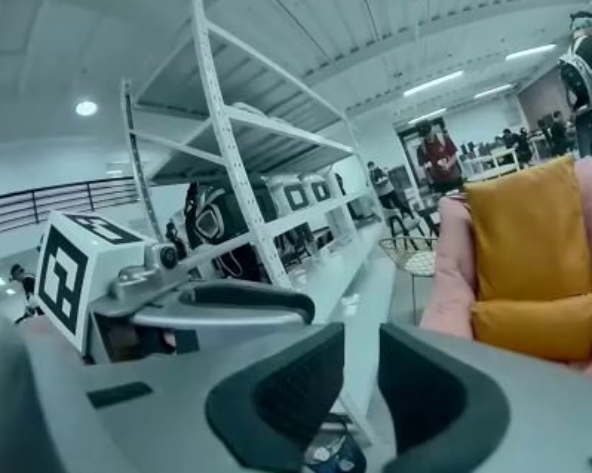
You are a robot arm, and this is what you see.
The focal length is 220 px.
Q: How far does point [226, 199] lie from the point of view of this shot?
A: About 0.87 m.
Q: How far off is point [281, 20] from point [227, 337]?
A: About 2.70 m.
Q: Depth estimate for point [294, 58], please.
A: About 2.39 m.
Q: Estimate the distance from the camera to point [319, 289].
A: About 1.12 m.
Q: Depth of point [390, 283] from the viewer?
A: About 1.86 m.
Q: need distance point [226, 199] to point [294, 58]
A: About 2.60 m.
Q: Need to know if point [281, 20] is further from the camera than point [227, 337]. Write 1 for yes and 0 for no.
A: 1
